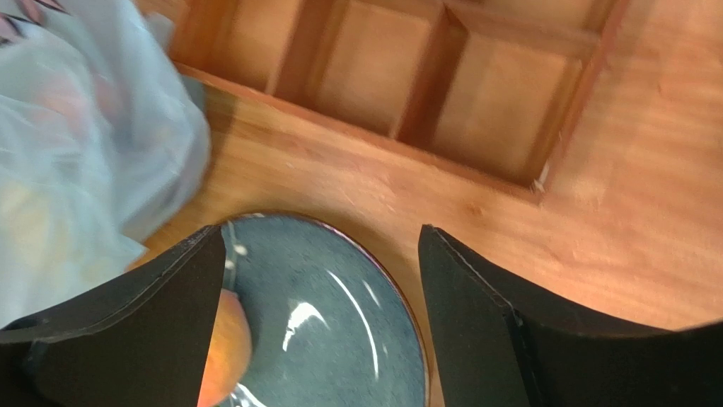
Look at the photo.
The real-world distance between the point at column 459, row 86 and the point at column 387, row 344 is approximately one hundred seventy-two millimetres.
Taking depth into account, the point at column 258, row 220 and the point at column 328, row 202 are fifty-one millimetres apart.
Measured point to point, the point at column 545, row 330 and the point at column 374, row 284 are two hundred thirty millimetres apart.
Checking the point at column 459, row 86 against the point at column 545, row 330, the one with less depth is the point at column 545, row 330.
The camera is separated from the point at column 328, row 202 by three hundred twenty-five millimetres.
